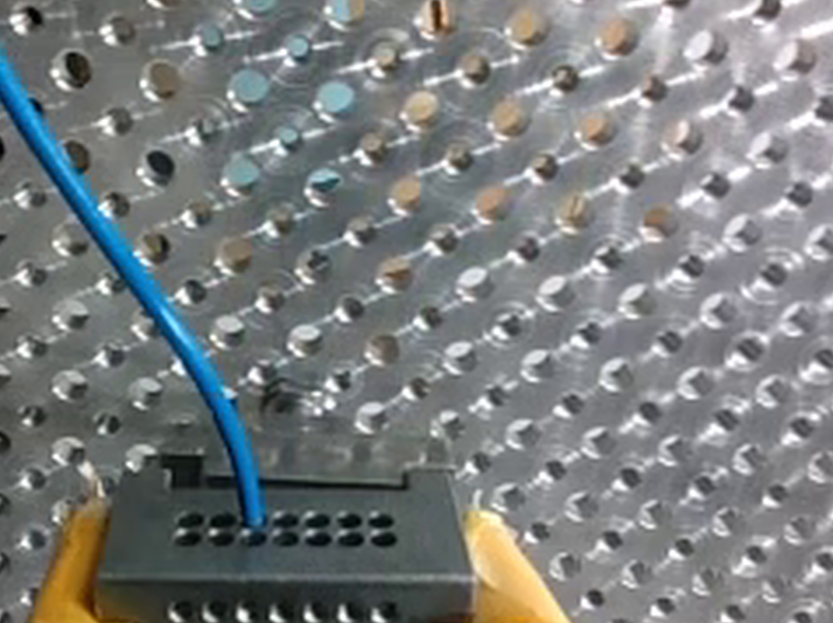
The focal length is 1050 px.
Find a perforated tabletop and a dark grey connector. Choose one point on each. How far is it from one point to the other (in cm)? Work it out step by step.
Perforated tabletop: at (663, 295), depth ≈ 26.2 cm
Dark grey connector: at (285, 551), depth ≈ 11.8 cm
Difference across the image ≈ 10.5 cm
Depth difference = 26.2 − 11.8 = 14.4 cm
Straight-line distance = √(difference across the image² + depth difference²) = √(10.5² + 14.4²) = 17.8 cm
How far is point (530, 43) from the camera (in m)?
0.24
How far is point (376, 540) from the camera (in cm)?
12.1
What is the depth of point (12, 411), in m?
0.28
